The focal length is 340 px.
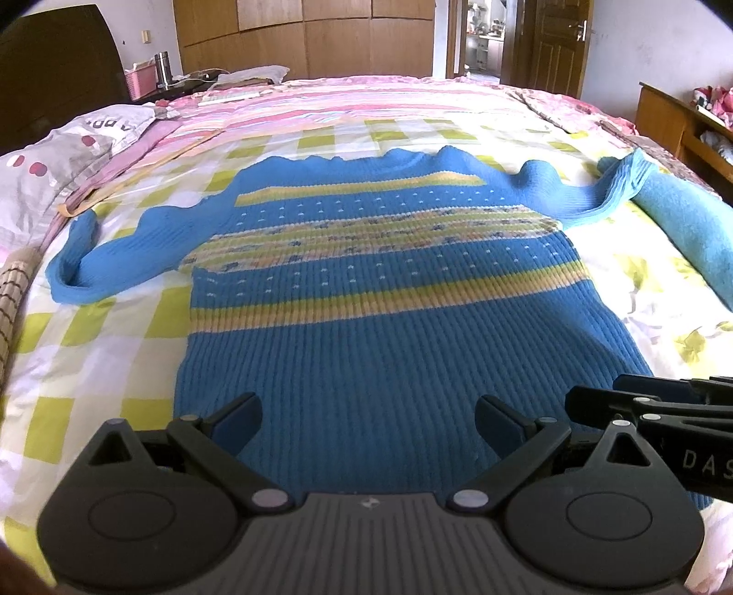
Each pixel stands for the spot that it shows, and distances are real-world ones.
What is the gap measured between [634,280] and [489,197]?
0.588 ft

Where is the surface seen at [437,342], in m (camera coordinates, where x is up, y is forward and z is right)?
(-0.016, 0.216, 0.043)

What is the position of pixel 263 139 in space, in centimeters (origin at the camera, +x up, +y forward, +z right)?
(31.1, 52.2, -18.7)

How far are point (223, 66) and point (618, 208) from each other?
2401mm

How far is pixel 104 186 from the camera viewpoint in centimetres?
46.5

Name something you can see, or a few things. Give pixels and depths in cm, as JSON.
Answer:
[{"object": "wide bed", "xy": [321, 137], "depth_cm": 49.7}]

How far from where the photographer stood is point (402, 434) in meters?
0.17

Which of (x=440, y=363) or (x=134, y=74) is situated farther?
(x=134, y=74)

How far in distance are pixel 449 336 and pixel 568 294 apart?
0.12m

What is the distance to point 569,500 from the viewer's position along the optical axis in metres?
0.05

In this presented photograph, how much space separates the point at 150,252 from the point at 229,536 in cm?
31.2

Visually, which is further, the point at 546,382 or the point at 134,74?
the point at 134,74

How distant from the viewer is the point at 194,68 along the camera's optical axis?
1.62m

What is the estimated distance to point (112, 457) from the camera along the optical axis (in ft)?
0.22

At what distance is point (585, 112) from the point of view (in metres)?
0.89

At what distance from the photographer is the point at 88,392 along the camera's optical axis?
0.619 feet

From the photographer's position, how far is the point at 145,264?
0.886 ft

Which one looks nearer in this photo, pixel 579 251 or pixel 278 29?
pixel 579 251
